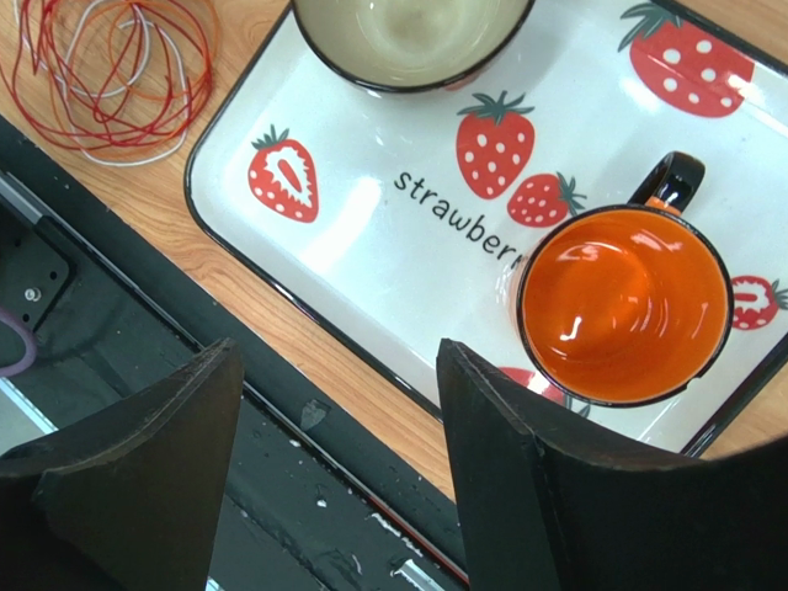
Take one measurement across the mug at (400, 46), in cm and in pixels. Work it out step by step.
Real size ≈ 10.0 cm
Endpoints: (309, 46), (505, 46)
Size in pixels = 505 − 309 = 196 px
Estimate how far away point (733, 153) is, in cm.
29.5
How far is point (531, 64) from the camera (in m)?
0.319
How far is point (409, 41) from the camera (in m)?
0.325
